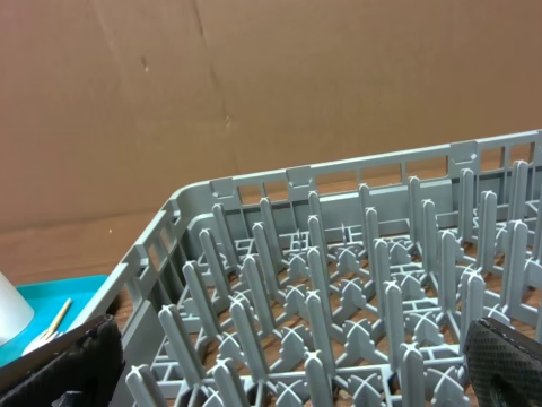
**How much distance separates the camera from point x=84, y=302?**
~44.7 cm

**depth of point x=370, y=294**
~35.4 cm

**depth from camera for point x=469, y=386**
~23.5 cm

**need distance point x=370, y=294 to point x=469, y=386**
~12.8 cm

**Between point x=193, y=284 and point x=84, y=302, what's the distance?**
~20.2 cm

